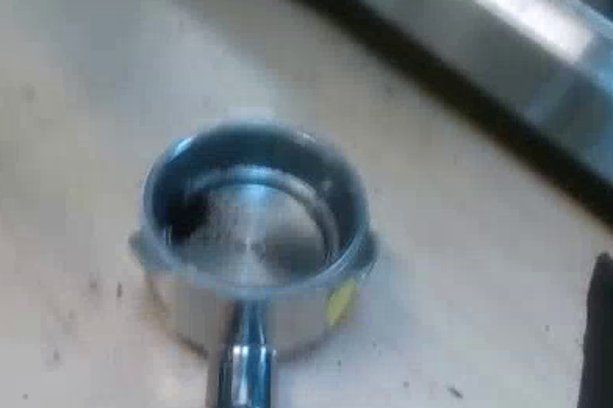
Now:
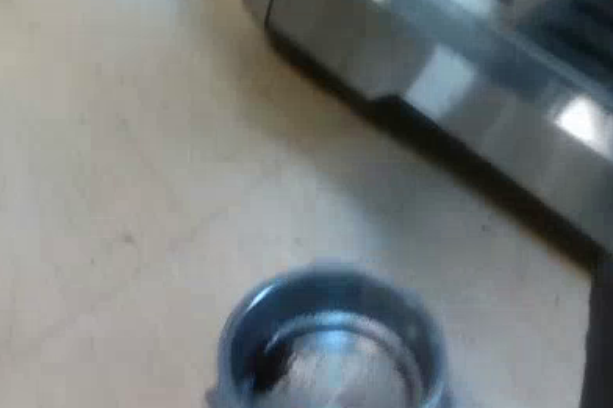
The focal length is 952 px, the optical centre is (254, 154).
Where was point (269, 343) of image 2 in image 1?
[187, 194]
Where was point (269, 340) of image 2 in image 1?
[187, 191]
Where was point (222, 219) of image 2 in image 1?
[128, 80]
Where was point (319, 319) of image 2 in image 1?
[235, 173]
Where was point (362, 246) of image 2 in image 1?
[268, 109]
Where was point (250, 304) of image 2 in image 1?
[169, 158]
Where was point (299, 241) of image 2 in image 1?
[207, 103]
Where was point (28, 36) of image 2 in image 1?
out of view
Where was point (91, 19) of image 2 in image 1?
out of view
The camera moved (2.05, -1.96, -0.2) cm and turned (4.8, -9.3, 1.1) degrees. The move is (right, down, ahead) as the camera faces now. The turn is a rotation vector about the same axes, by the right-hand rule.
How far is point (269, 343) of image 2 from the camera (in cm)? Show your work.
Same point in image 1: (187, 194)
Lens distortion: small
Without the rotation = (187, 194) rotated by (-4.8, 9.3, -1.1) degrees = (344, 274)
Shift in x = 344 - 269 = 75 px
Pixels from centre = 344 - 254 = 90 px
Depth = (focal length * move right - pixels from centre * move ahead) / shift = (952 * 2.05 - 90 * (-0.2)) / 75 = (1951.6 - (-18)) / 75 = 1969.6 / 75 = 26.3 cm
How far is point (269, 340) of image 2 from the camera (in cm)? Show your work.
Same point in image 1: (187, 191)
Lens distortion: small
Without the rotation = (187, 191) rotated by (-4.8, 9.3, -1.1) degrees = (344, 271)
Shift in x = 344 - 269 = 75 px
Pixels from centre = 344 - 254 = 90 px
Depth = (focal length * move right - pixels from centre * move ahead) / shift = (952 * 2.05 - 90 * (-0.2)) / 75 = (1951.6 - (-18)) / 75 = 1969.6 / 75 = 26.3 cm
